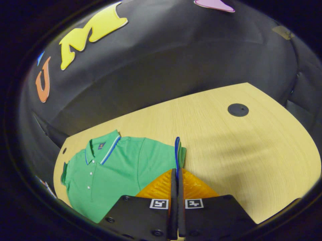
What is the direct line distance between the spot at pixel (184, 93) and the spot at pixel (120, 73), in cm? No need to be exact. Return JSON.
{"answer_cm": 22}
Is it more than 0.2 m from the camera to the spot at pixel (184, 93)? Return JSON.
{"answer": true}
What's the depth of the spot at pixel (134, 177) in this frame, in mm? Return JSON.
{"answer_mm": 176}
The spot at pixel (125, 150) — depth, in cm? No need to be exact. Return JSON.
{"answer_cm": 25}
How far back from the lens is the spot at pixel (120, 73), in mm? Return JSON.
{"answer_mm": 290}
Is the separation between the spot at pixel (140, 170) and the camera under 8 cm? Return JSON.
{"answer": false}
